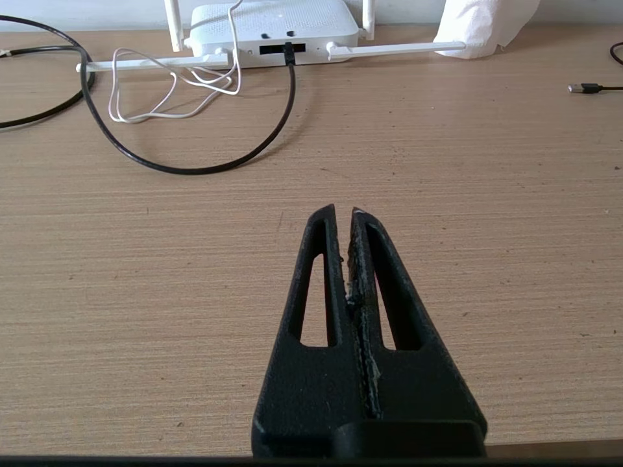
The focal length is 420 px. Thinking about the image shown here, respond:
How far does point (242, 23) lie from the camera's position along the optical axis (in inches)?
21.09

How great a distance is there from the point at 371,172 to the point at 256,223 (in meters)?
0.122

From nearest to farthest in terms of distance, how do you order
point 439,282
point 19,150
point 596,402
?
point 596,402
point 439,282
point 19,150

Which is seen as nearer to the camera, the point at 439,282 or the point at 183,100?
the point at 439,282

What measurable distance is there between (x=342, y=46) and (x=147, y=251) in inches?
13.99

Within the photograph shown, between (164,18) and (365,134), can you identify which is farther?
(164,18)

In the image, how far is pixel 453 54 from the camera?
1.773 feet

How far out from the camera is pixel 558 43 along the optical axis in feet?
1.868

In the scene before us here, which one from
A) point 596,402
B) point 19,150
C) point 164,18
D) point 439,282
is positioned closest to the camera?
point 596,402

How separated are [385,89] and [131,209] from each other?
315 mm

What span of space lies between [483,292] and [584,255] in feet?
0.327

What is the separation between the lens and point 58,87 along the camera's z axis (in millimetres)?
496

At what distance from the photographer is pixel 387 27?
0.602 meters

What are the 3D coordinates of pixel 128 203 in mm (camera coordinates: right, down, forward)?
(-162, -27, 364)

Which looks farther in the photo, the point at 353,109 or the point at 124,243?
the point at 353,109

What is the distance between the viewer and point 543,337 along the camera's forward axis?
0.283m

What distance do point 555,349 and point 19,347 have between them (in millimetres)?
363

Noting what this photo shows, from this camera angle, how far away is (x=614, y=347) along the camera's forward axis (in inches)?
10.94

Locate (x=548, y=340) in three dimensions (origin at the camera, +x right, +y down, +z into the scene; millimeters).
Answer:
(162, 73, 281)

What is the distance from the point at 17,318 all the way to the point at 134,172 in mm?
163

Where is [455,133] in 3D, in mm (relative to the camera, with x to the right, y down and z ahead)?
(151, -104, 435)

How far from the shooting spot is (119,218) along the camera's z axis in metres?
0.351

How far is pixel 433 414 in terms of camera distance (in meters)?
0.070
